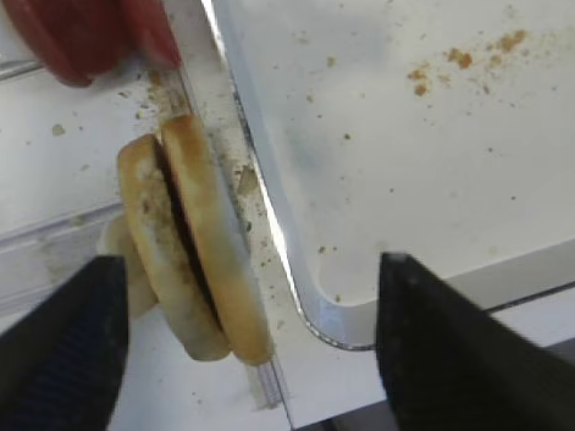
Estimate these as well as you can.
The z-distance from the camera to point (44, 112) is 10.1 inches.
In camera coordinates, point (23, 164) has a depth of 10.3 inches.
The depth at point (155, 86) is 10.3 inches.
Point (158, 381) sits 11.5 inches from the camera.
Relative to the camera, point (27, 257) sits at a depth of 10.6 inches.
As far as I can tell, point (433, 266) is 11.5 inches from the camera.
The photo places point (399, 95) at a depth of 10.7 inches.
